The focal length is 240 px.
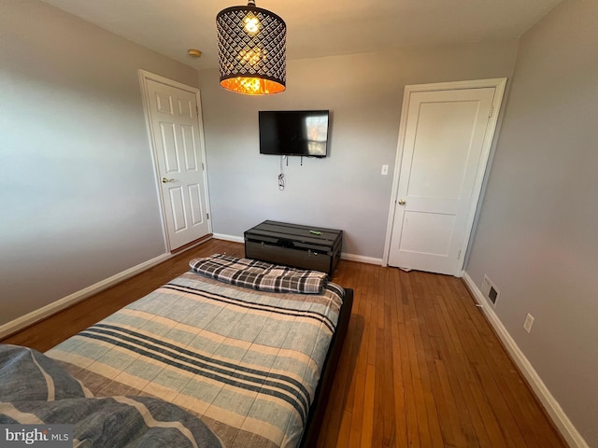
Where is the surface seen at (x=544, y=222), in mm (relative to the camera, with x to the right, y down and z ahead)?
(1589, -9, 1553)

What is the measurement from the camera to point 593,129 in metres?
1.28

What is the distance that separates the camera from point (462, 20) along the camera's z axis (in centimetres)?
187

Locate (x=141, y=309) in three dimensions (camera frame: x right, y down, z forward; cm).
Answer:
(-90, 49, 137)

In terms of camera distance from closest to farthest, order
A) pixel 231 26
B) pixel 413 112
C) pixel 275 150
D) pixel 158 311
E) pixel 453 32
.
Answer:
pixel 231 26 < pixel 158 311 < pixel 453 32 < pixel 413 112 < pixel 275 150

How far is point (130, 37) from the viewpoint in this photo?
7.56 ft

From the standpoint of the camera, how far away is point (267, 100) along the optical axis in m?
2.95

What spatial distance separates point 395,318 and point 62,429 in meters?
2.09

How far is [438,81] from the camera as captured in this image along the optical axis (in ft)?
7.69

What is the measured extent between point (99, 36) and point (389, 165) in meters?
3.01

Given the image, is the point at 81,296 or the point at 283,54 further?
the point at 81,296

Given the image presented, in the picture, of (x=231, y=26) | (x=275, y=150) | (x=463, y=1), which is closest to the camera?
(x=231, y=26)

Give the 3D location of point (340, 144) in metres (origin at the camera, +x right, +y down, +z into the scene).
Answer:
(0.49, -0.93, 2.80)

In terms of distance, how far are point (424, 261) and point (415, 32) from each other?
2300mm

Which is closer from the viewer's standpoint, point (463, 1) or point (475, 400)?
point (475, 400)

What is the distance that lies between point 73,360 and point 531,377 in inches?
97.9

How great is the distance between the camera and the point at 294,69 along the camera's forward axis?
2752mm

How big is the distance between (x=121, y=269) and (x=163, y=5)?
242 centimetres

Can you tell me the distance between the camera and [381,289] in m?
2.51

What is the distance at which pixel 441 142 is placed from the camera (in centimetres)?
247

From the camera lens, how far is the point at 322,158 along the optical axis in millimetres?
2914

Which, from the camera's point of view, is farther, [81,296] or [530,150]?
[81,296]

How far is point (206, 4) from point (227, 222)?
2.54 metres
